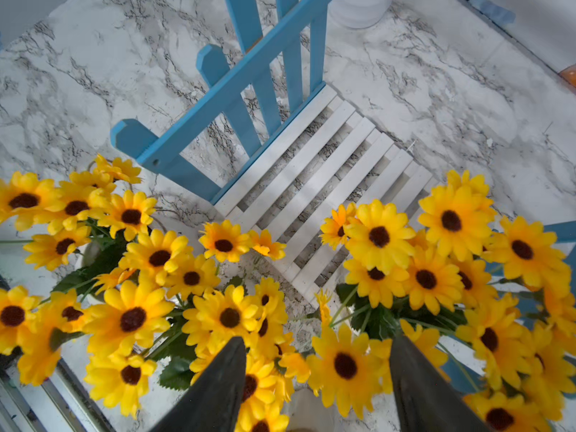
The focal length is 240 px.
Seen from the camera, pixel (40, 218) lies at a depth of 163 millimeters.
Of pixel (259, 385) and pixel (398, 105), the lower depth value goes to pixel (259, 385).
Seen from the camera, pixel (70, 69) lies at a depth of 374 millimeters.
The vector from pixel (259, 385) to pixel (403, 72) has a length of 388 millimeters.
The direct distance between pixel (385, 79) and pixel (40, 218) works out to 382 millimeters.
